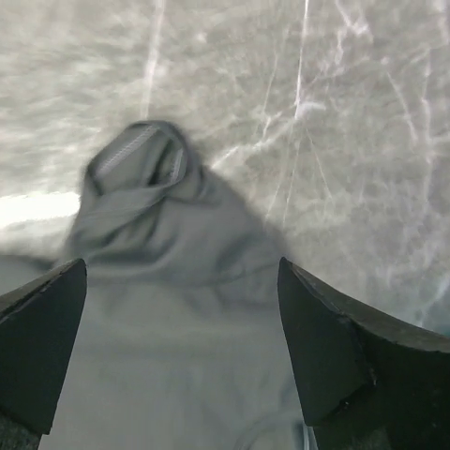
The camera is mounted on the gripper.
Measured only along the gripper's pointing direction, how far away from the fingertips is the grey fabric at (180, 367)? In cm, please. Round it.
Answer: ~2 centimeters
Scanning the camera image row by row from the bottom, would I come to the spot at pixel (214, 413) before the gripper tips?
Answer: yes
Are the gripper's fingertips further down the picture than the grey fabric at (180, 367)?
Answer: no
